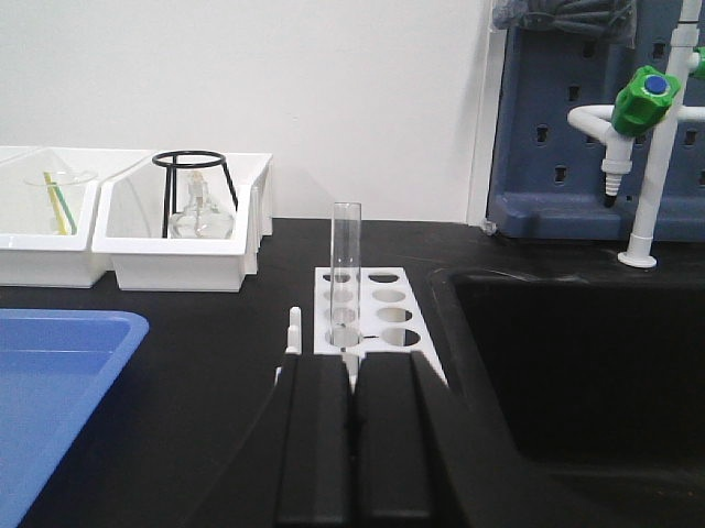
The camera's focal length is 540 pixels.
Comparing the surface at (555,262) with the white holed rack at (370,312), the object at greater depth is the surface at (555,262).
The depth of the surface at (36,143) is 82 cm.
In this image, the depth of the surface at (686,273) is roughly 67 cm.
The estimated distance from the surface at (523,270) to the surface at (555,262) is 5 cm.
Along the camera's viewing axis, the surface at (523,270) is 67 cm out.
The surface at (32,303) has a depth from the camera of 56 cm.
